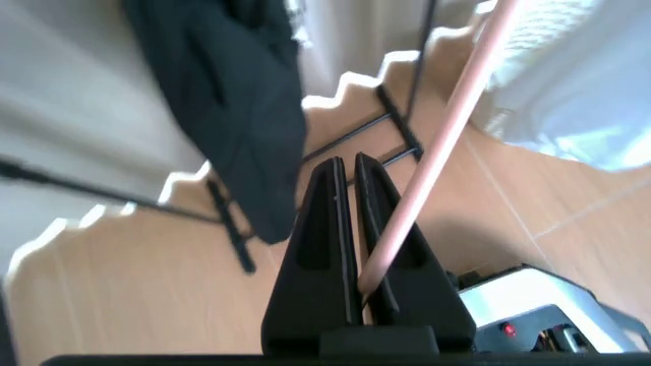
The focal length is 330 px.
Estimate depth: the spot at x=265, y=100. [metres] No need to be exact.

0.34 metres.

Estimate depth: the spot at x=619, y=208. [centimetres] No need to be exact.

108 centimetres.

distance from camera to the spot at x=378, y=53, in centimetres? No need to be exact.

119 centimetres.

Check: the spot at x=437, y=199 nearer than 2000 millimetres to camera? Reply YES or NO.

YES.

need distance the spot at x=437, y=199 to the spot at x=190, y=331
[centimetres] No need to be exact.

104 centimetres.

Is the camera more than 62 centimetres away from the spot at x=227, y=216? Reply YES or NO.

YES.

